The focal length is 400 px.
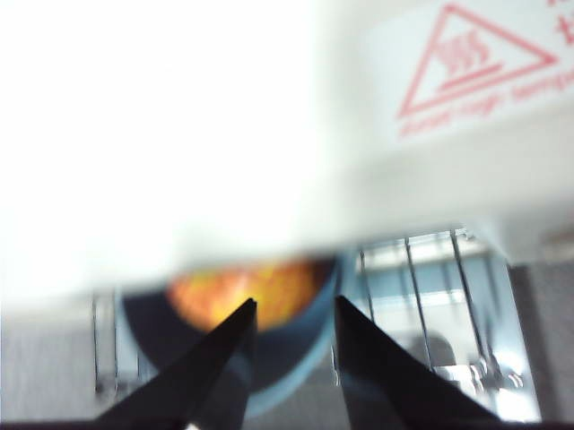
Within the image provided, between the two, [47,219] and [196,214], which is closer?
[196,214]

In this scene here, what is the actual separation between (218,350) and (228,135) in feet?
0.156

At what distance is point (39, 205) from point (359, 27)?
0.286ft

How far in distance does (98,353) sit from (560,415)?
0.372m

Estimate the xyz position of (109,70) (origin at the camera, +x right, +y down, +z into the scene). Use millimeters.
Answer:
(-41, -32, 91)

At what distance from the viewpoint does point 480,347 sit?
0.724 feet

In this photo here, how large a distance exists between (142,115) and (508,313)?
20.8cm

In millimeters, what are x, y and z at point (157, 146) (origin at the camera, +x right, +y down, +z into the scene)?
(-28, -14, 82)

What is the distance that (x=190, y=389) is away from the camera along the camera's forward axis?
7.5 cm

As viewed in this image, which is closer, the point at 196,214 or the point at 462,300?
the point at 196,214

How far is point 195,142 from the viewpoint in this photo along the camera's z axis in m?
0.077

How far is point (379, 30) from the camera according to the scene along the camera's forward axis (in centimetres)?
6.0

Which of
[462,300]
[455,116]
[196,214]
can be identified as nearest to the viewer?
[455,116]

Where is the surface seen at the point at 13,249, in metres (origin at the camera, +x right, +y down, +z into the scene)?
(-0.073, 0.009, 0.106)

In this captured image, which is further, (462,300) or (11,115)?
(462,300)

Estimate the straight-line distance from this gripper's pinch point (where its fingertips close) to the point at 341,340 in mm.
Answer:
20

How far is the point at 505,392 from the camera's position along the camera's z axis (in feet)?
0.699

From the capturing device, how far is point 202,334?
201mm

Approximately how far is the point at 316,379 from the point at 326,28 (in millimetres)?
257

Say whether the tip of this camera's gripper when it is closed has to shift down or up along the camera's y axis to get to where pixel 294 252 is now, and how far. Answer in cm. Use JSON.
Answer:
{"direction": "up", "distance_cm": 2.3}

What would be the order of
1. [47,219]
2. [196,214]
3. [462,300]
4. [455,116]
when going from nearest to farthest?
1. [455,116]
2. [196,214]
3. [47,219]
4. [462,300]

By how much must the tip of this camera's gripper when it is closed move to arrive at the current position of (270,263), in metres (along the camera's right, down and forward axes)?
(-0.009, -0.012, 0.020)

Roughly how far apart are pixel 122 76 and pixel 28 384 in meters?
0.477

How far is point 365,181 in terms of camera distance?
61mm

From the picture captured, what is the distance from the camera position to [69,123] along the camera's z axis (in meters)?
0.097

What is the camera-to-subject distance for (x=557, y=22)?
50mm

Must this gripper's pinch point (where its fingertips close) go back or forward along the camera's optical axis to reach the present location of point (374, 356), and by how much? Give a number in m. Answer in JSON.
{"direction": "back", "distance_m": 0.037}
